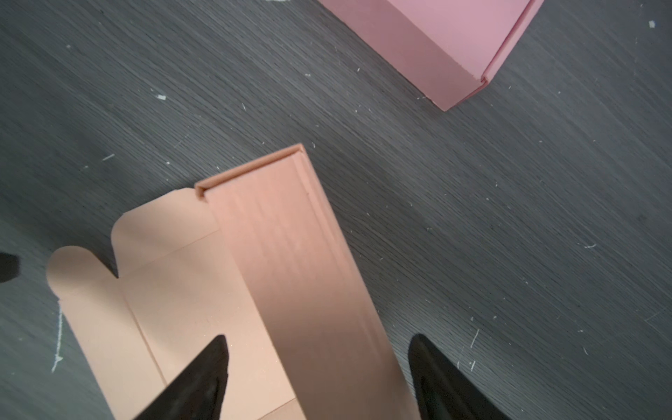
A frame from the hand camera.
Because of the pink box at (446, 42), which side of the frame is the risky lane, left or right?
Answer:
Right
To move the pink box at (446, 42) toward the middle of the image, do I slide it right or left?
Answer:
Left
